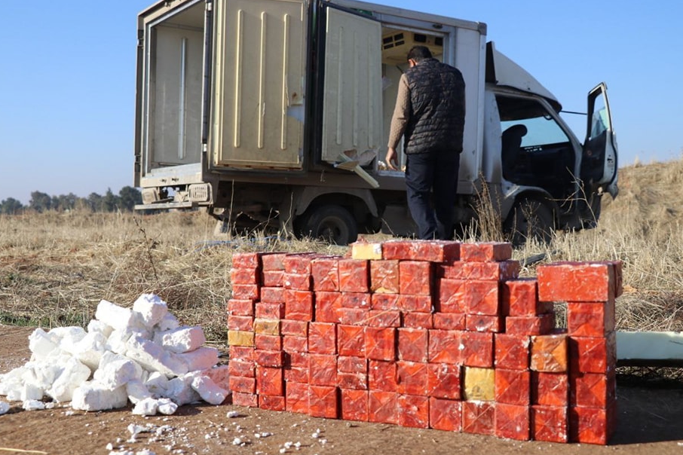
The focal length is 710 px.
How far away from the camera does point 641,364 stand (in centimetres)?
389

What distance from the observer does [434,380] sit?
3.29 metres

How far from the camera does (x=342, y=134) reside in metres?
8.11

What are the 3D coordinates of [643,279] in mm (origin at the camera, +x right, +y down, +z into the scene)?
(2604, 452, 6088)

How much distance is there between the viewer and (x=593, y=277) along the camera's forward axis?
3069 millimetres

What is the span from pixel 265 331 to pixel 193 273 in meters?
3.35

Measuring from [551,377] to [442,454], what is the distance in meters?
0.59

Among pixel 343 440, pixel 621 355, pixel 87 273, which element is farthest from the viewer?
pixel 87 273

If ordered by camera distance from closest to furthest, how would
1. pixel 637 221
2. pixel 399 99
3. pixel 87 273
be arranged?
1. pixel 399 99
2. pixel 87 273
3. pixel 637 221

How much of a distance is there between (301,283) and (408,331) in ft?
2.09

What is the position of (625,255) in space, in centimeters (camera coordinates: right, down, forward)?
(273, 27, 679)

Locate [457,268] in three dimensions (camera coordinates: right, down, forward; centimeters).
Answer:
(54, 19, 329)

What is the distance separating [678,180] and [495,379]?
72.9 ft

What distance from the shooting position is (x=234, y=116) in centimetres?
757

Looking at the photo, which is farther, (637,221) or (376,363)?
(637,221)

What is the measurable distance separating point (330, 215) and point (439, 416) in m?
5.51

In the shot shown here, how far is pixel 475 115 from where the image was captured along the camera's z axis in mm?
9031

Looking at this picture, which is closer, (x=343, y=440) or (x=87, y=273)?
(x=343, y=440)

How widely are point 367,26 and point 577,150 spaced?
3.95 m

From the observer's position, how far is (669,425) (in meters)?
3.37

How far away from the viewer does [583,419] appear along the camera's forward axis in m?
3.06

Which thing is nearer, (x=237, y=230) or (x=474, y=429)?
(x=474, y=429)

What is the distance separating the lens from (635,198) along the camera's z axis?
21817 mm
